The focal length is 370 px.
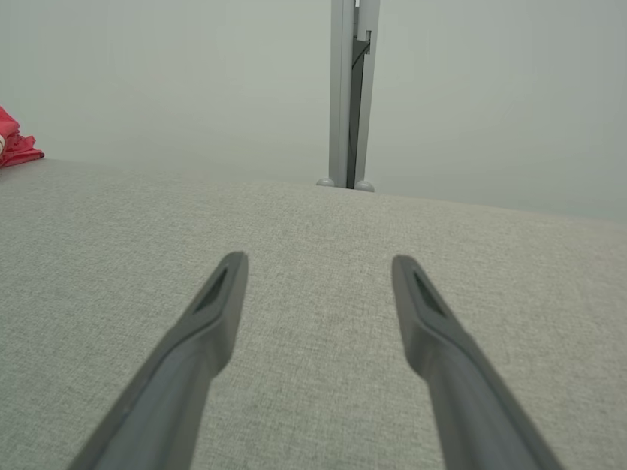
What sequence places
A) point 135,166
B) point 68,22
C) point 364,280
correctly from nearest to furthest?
point 364,280 < point 68,22 < point 135,166

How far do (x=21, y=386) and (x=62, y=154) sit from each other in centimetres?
83.4

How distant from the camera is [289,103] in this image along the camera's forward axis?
26.51 inches

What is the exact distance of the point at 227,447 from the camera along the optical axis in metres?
0.166

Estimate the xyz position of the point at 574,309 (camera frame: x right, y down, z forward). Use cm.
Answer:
(17.6, 5.0, 23.9)

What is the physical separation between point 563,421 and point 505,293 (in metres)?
0.097

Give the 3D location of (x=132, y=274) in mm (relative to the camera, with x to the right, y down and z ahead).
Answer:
(-132, 29, 270)

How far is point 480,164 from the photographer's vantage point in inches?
25.28

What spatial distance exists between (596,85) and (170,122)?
74.6 centimetres

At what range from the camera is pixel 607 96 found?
1.771 feet

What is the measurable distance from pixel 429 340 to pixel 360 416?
0.119 meters

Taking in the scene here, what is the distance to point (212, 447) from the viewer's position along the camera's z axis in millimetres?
166

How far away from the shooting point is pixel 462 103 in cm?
60.1

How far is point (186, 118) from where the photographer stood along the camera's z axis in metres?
0.738

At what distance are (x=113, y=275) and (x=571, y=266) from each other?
0.352 metres

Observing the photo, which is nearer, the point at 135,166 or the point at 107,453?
the point at 107,453

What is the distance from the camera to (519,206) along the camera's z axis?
661 millimetres

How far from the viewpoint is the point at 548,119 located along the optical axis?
0.578 m

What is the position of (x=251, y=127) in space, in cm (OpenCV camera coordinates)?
(-11.8, -20.6, 71.3)

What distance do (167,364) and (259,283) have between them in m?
0.190

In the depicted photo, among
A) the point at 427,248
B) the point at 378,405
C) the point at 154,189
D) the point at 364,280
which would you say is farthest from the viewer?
the point at 154,189

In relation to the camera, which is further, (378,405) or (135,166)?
(135,166)

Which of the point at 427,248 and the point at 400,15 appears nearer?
the point at 427,248
